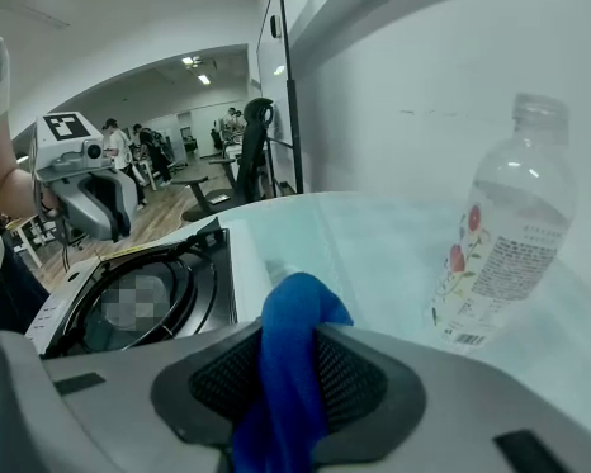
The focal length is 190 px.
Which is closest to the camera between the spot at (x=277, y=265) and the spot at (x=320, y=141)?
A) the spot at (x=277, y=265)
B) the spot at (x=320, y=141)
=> A)
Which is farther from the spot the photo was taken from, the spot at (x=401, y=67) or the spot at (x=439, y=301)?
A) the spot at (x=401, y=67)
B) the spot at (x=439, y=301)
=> A)
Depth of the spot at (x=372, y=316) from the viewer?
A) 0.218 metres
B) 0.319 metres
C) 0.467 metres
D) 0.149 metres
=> A)
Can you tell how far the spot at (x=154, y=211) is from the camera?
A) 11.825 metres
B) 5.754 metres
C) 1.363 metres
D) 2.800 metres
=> D)
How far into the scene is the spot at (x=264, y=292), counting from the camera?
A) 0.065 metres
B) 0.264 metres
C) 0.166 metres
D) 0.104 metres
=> C)
